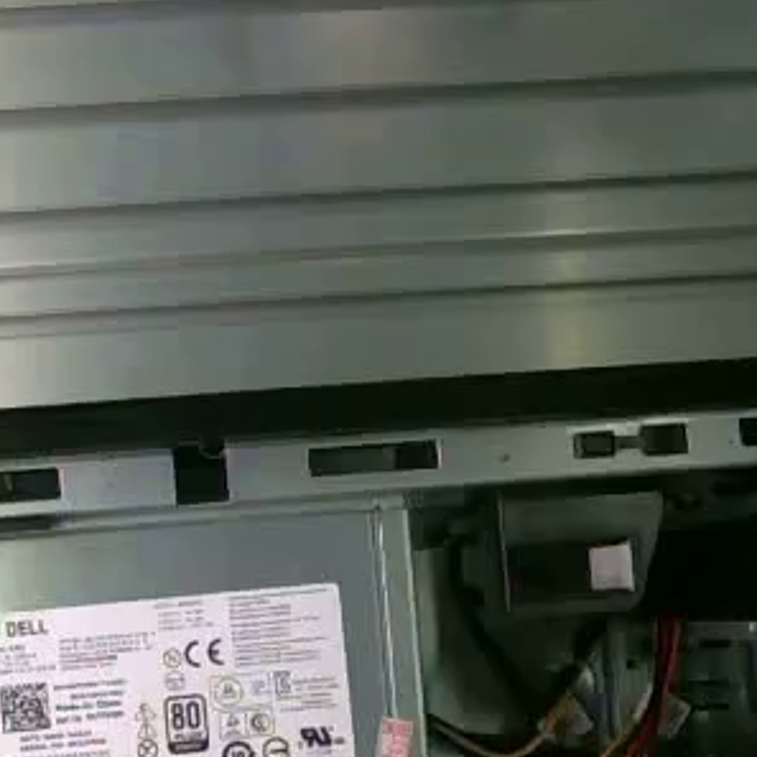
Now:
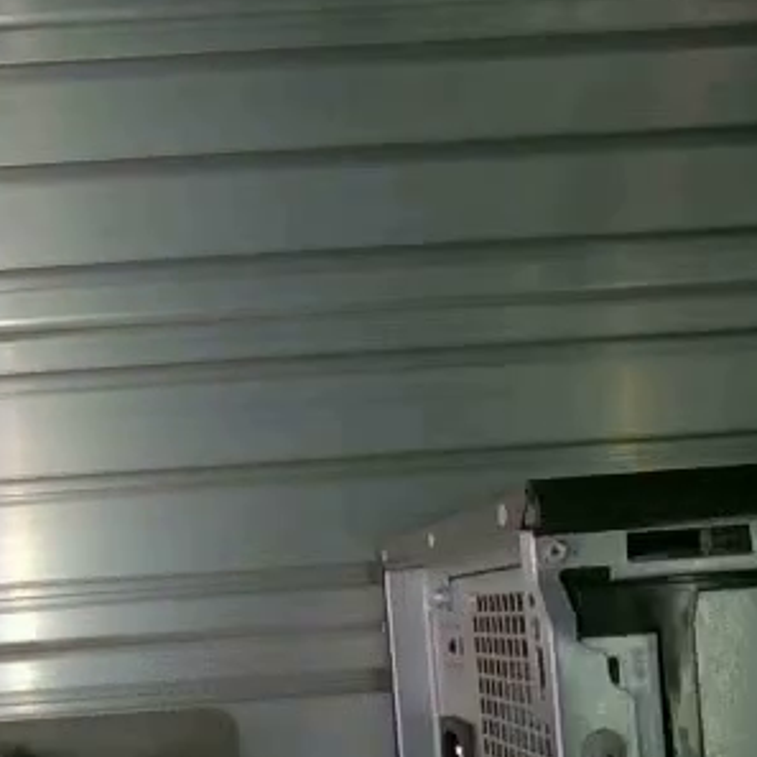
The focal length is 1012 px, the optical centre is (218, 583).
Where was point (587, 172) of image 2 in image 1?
[120, 142]
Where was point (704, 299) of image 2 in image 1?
[238, 270]
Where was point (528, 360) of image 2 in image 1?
[55, 333]
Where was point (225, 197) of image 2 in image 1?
out of view
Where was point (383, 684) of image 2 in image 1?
out of view
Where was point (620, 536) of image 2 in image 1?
out of view
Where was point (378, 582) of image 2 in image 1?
out of view
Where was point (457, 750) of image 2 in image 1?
out of view
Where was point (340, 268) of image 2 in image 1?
out of view
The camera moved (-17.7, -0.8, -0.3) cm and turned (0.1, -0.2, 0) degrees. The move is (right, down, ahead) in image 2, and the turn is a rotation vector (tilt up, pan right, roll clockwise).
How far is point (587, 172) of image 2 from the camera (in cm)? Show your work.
Match in image 1: (120, 142)
Lens distortion: small
With the camera's turn undone = (120, 142) rotated by (-0.1, 0.2, 0) degrees = (124, 144)
Disparity in x = 124 - 587 = -463 px
Pixels from centre = 124 - 218 = -94 px
Depth = (focal length · move right - pixels from centre · move ahead) / disparity = (1012 · (-17.7) - (-94) · (-0.3)) / (-463) = (-17912.4 - 28.2) / (-463) = -17940.6 / (-463) = 38.7 cm
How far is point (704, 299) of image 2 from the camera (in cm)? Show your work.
Match in image 1: (238, 270)
Lens distortion: small
With the camera's turn undone = (238, 270) rotated by (-0.1, 0.2, 0) degrees = (242, 272)
Disparity in x = 242 - 704 = -462 px
Pixels from centre = 242 - 218 = 24 px
Depth = (focal length · move right - pixels from centre · move ahead) / disparity = (1012 · (-17.7) - 24 · (-0.3)) / (-462) = (-17912.4 - (-7.2)) / (-462) = -17905.2 / (-462) = 38.8 cm
